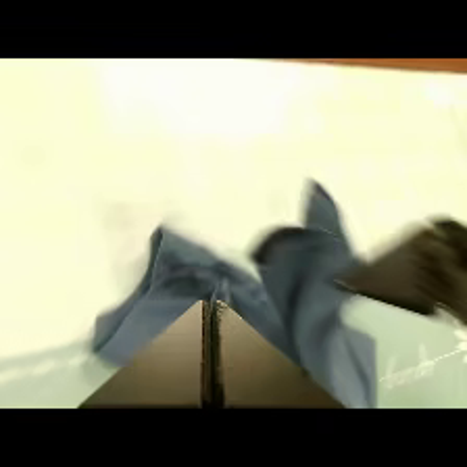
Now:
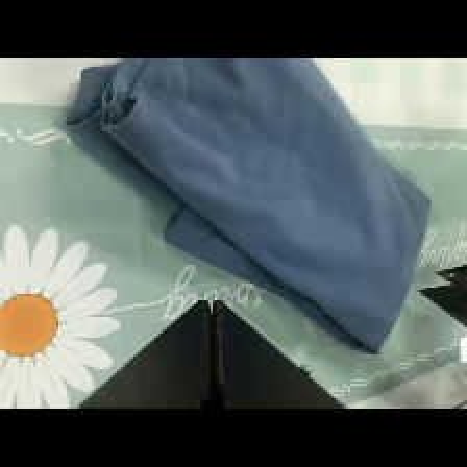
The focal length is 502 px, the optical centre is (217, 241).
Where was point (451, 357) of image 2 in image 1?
out of view
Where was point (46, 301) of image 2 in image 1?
out of view
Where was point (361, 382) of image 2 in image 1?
out of view
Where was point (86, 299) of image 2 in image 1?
out of view
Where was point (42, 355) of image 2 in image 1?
out of view
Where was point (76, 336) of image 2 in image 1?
out of view
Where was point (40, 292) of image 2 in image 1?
out of view
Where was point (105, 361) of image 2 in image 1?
out of view
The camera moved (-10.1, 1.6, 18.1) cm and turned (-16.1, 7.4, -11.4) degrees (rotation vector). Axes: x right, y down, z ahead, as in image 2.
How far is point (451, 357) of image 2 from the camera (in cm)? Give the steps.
Same point in image 1: out of view, so can't triangulate
Estimated depth: about 56.6 cm
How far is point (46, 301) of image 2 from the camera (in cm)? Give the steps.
Same point in image 1: out of view, so can't triangulate
Estimated depth: about 30.6 cm
